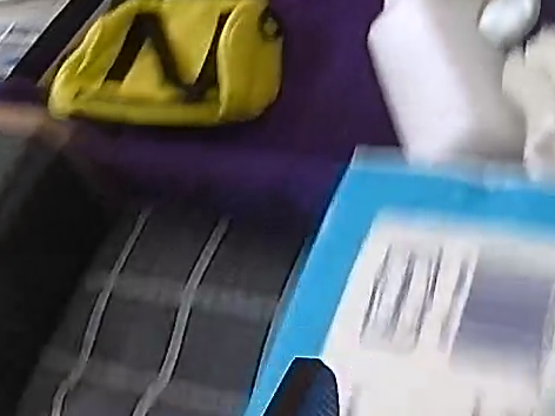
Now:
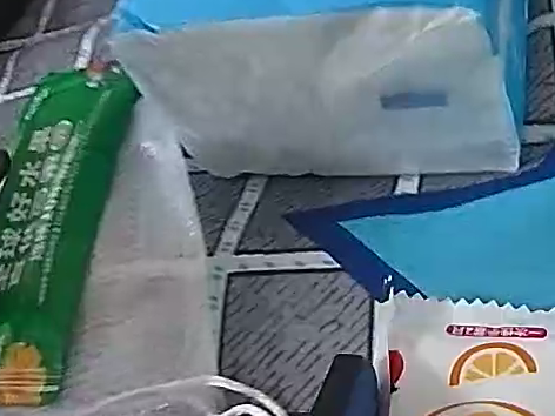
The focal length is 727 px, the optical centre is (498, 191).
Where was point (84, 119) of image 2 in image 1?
out of view
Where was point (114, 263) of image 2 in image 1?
out of view
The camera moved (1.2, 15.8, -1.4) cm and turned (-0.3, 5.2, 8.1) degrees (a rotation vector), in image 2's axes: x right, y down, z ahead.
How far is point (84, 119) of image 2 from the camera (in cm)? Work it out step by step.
Match in image 1: out of view, so can't triangulate
Estimated depth: about 19.2 cm
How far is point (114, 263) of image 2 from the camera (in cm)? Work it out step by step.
Match in image 1: out of view, so can't triangulate
Estimated depth: about 17.0 cm
